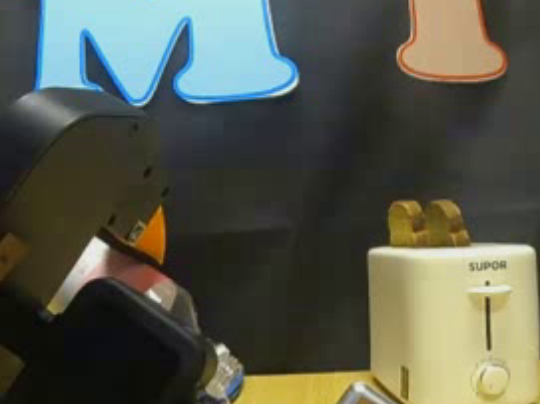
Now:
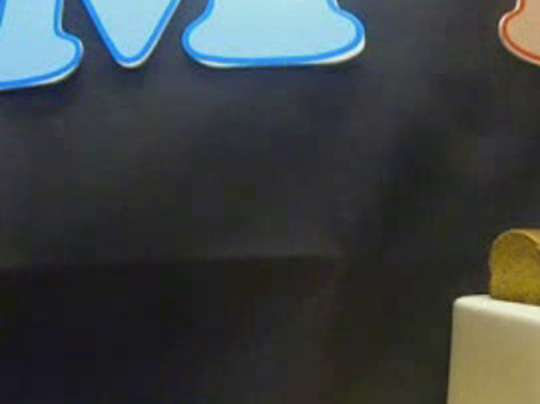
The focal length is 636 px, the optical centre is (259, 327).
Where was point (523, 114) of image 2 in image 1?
[421, 116]
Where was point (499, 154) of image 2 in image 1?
[399, 149]
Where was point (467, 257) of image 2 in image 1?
[380, 222]
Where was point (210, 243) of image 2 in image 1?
[202, 224]
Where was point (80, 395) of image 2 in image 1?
hidden
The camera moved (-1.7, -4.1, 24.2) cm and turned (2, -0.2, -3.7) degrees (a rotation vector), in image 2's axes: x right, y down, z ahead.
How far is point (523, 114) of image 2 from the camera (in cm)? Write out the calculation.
Match in image 1: (421, 116)
Lens distortion: too large to triangulate
Depth ≈ 48.9 cm
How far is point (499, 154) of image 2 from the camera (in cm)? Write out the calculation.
Match in image 1: (399, 149)
Lens distortion: too large to triangulate
Depth ≈ 49.3 cm
